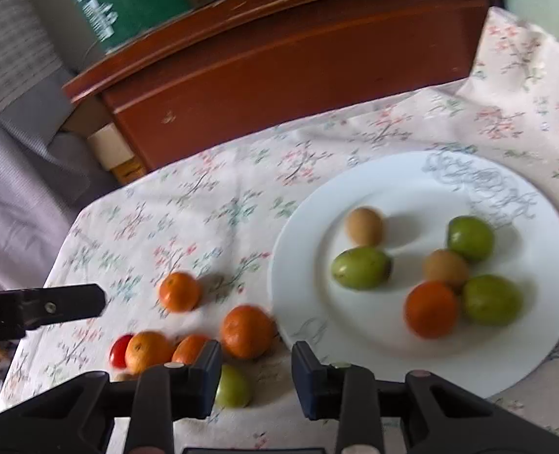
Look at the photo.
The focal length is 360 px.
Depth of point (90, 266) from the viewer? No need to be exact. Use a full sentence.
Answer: The range from the camera to point (90, 266) is 0.36 m.
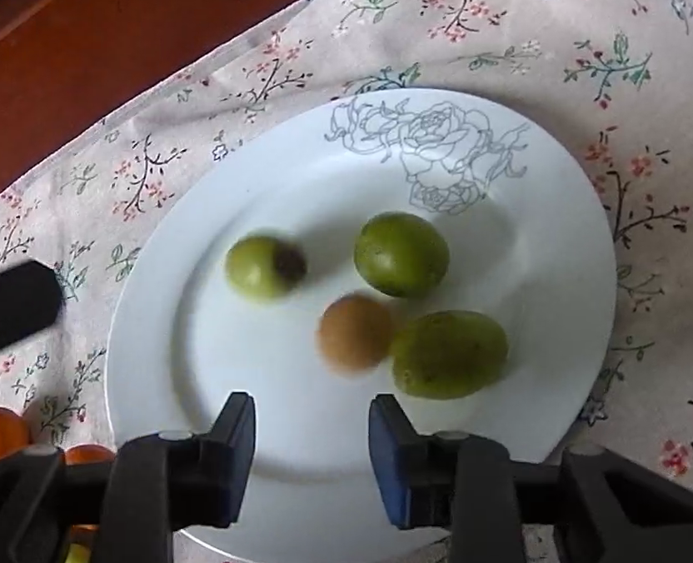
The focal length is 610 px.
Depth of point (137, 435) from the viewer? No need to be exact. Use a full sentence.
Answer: The range from the camera to point (137, 435) is 0.23 m.
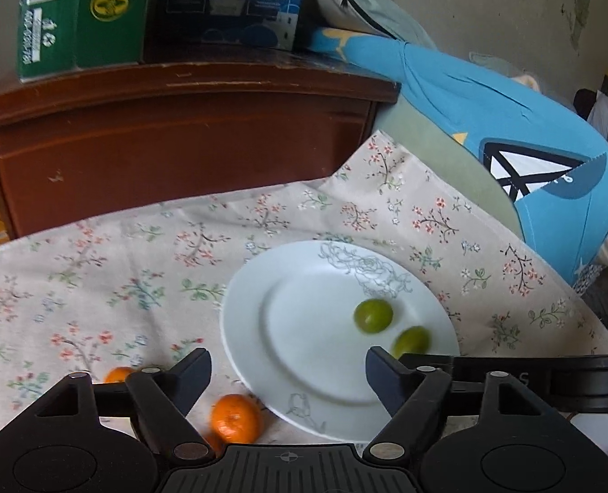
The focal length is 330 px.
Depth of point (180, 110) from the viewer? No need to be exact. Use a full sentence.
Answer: The range from the camera to point (180, 110) is 0.29 m.
